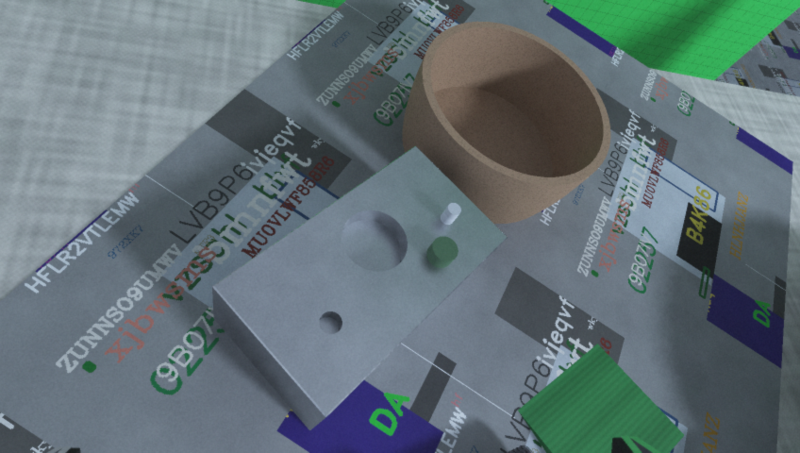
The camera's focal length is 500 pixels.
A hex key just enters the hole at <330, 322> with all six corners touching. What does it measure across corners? 9 millimeters
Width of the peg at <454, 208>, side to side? 6 millimeters
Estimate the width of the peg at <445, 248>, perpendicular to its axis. 11 millimeters
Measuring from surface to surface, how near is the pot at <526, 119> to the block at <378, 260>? 10 millimeters
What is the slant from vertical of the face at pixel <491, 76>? 8°
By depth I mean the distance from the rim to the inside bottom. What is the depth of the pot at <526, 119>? 43 millimeters
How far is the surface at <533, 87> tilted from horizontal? 84°
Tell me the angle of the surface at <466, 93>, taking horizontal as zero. 0°
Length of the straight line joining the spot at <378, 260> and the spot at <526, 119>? 159 millimeters
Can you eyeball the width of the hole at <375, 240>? 28 millimeters
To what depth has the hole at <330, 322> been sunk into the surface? 7 millimeters
